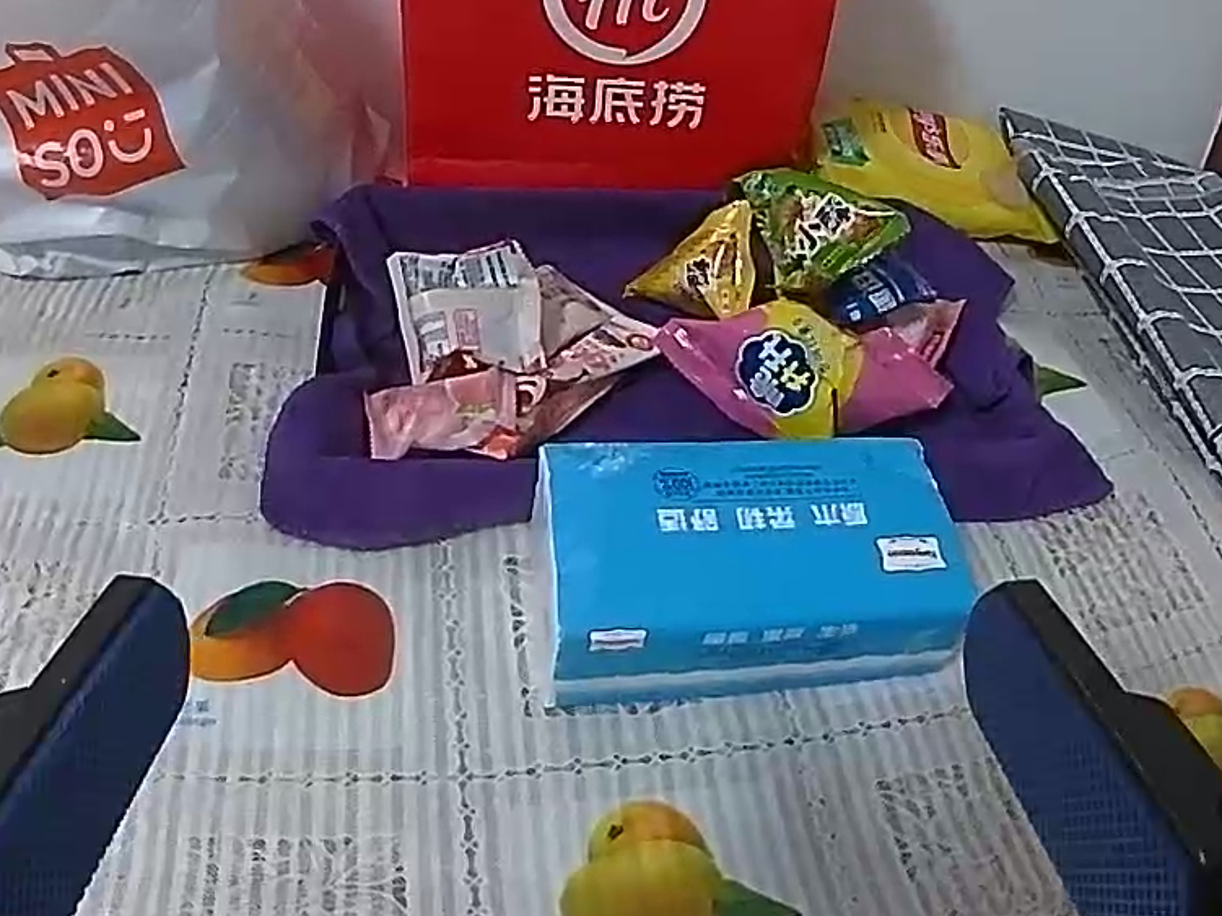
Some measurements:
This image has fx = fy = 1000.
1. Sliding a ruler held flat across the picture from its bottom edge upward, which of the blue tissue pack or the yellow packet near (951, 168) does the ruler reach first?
the blue tissue pack
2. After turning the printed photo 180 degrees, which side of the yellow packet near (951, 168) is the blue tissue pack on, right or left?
right
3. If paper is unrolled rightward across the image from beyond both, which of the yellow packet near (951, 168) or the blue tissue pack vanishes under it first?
the blue tissue pack
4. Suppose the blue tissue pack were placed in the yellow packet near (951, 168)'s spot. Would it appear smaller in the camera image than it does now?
yes
